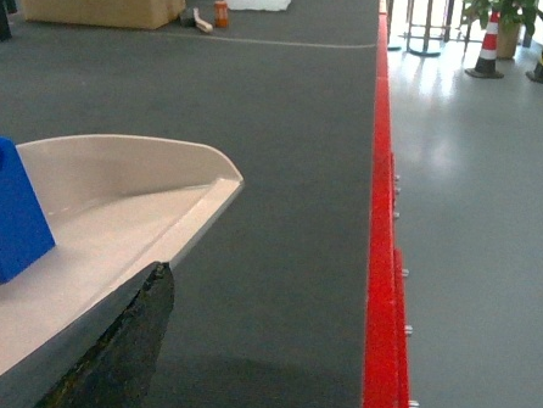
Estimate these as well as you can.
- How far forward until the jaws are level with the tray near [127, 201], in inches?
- It's 9 inches.
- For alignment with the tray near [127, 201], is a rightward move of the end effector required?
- nope
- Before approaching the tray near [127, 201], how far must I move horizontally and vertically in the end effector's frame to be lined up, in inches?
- It's 7 inches left and 6 inches down.
